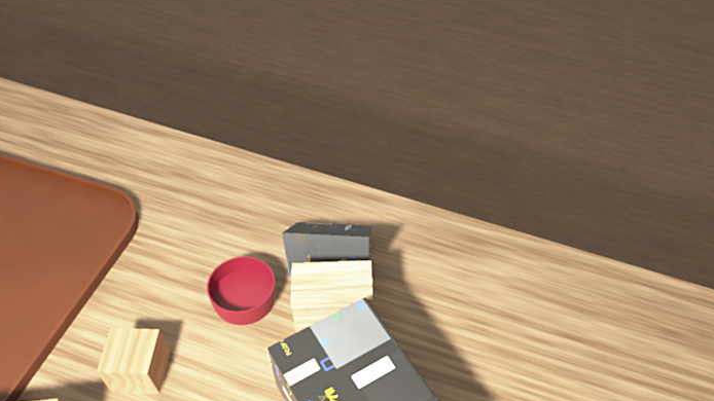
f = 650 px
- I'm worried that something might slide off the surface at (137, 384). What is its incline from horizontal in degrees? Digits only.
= 90
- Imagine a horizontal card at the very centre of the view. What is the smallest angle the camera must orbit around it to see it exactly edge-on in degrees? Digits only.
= 50
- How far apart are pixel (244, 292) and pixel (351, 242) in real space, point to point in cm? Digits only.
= 11.6
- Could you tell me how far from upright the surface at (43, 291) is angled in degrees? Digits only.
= 90
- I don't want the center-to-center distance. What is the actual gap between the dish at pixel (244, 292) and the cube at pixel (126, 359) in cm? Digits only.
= 5.1
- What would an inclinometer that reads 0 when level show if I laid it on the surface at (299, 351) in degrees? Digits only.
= 0
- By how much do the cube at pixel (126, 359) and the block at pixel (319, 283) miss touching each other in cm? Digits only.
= 11.2
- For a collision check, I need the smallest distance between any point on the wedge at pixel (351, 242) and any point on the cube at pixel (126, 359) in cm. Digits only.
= 12.7
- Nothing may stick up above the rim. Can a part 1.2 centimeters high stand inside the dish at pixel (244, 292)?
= Yes
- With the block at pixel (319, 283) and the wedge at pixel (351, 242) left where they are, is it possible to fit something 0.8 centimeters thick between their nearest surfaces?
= Yes
